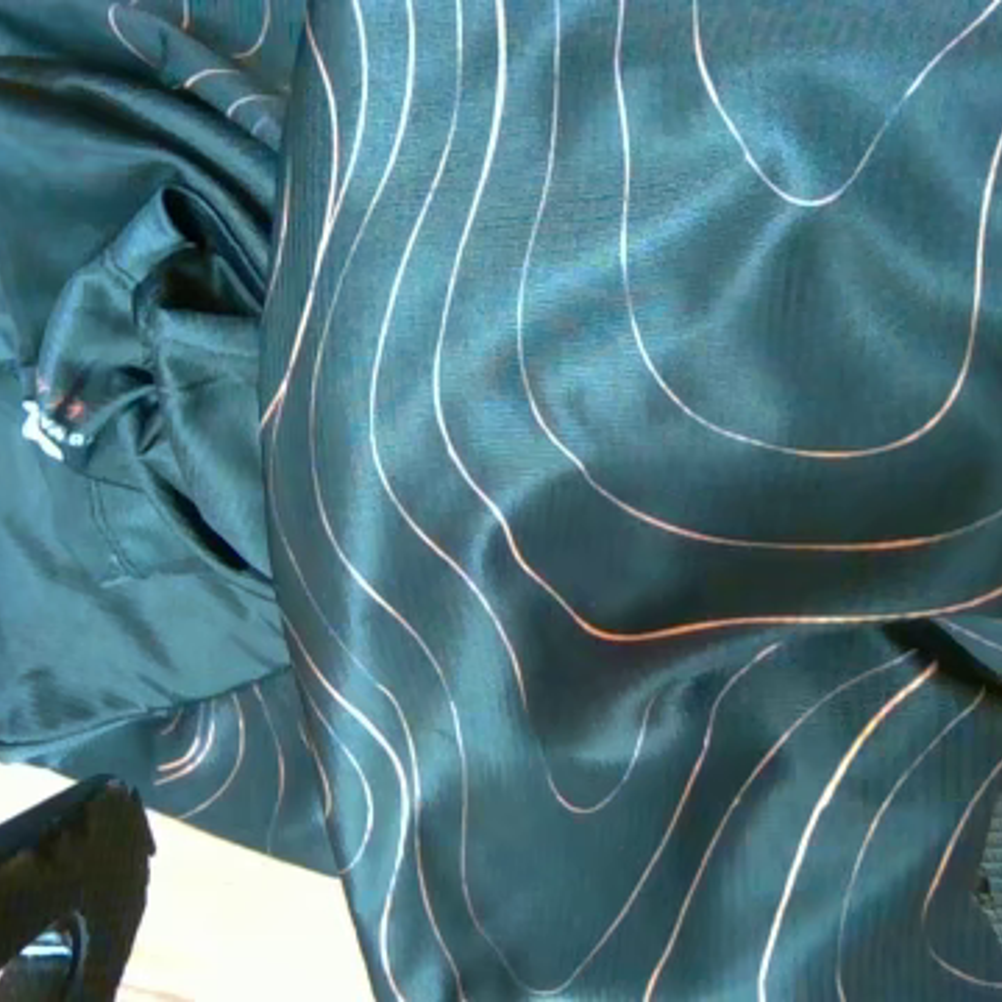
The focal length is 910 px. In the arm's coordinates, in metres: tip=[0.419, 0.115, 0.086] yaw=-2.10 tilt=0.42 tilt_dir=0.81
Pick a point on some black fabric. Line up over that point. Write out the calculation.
Black fabric: pixel (649, 346)
Spot straight below the gripper: (721, 594)
Gap right in the picture: about -0.013 m
Gap up in the picture: about 0.041 m
Picture right, in the arm's axes = (cos(yaw), sin(yaw)) = (cos(-2.10), sin(-2.10)) = (-0.505, -0.863)
Picture up, in the arm's axes = (-sin(yaw), cos(yaw)) = (0.863, -0.505)
Move = gap right * picture right + gap up * picture up = -0.013 * (-0.505, -0.863) + 0.041 * (0.863, -0.505) = (0.042, -0.009) m
Goal = tip + move = (0.419, 0.115) + (0.042, -0.009) = (0.461, 0.106) m
Length of the move = sqrt(0.042^2 + (-0.009)^2) = 0.043 m
Already lined up (within 0.02 m)? 0.043 >= 0.02, so no
